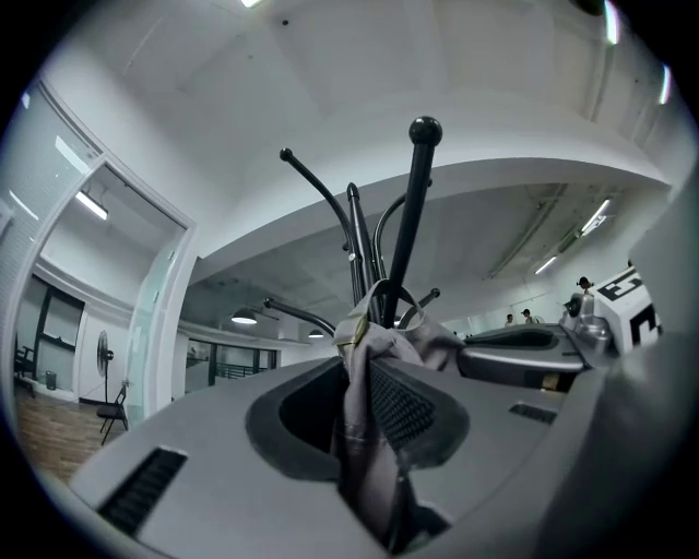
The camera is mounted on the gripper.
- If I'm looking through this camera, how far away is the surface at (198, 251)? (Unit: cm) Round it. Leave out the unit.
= 105
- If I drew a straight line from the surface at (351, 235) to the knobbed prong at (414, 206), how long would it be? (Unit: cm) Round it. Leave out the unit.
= 16
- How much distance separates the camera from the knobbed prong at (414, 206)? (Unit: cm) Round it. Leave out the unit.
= 11
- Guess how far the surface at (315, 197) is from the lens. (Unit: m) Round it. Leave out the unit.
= 0.83
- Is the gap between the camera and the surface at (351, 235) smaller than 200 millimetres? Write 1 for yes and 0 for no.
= 0
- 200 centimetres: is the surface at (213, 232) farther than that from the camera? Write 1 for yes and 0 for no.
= 0
